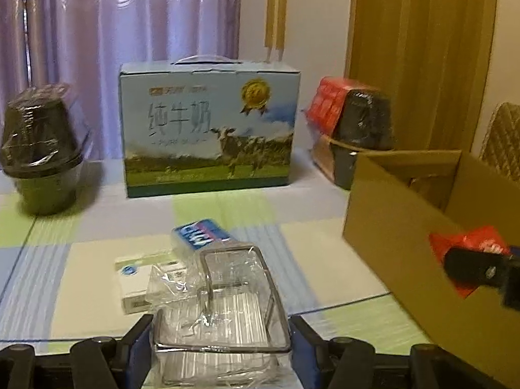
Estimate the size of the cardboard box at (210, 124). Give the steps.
Actual size ≈ 27.0 cm
Opposite edges: (122, 130), (295, 120)
Size in the image = √((295 − 122)² + (130 − 120)²) = 173 px
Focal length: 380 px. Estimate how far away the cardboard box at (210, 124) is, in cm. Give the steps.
Distance = focal length × actual size / size in the image = 380 × 27.0 / 173 = 59.3 cm
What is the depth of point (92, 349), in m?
0.096
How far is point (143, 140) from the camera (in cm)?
54.7
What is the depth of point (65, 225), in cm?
52.1
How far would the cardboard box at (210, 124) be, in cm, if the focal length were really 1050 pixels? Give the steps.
Distance = focal length × actual size / size in the image = 1050 × 27.0 / 173 = 163.9 cm
